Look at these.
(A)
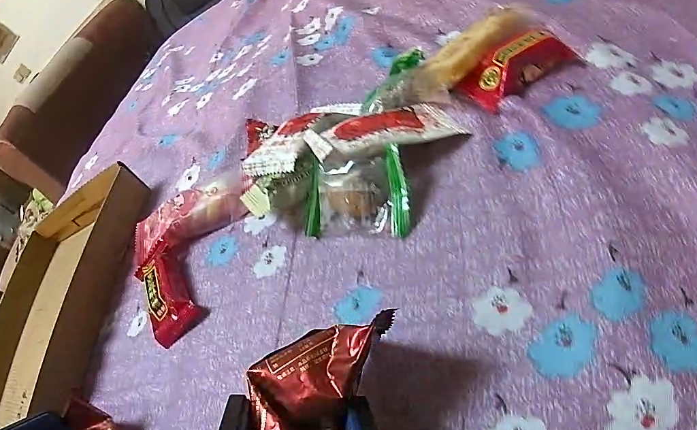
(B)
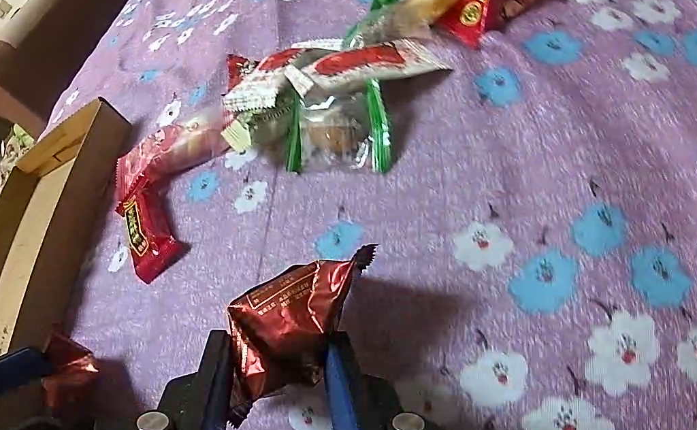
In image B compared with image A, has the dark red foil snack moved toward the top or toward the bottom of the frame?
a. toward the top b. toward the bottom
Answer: a
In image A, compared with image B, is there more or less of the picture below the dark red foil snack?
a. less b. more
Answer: a
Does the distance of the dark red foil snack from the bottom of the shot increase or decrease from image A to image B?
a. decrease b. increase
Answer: b
